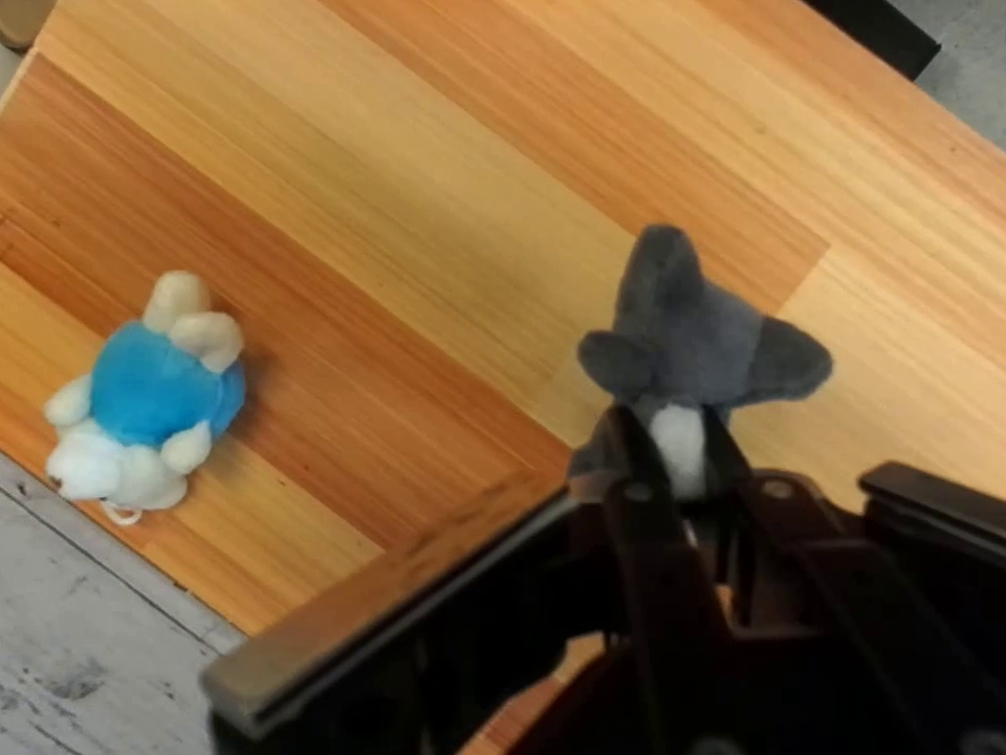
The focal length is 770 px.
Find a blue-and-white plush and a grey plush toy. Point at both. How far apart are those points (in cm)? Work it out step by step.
Blue-and-white plush: at (153, 389), depth ≈ 20.8 cm
Grey plush toy: at (687, 335), depth ≈ 17.2 cm
Gap across the image ≈ 13.8 cm
Depth gap = 20.8 − 17.2 = 3.6 cm
Distance = √(gap across the image² + depth gap²) = √(13.8² + 3.6²) = 14.3 cm
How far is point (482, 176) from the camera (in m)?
0.229
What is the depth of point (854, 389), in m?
0.227
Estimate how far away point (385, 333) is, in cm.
23.7
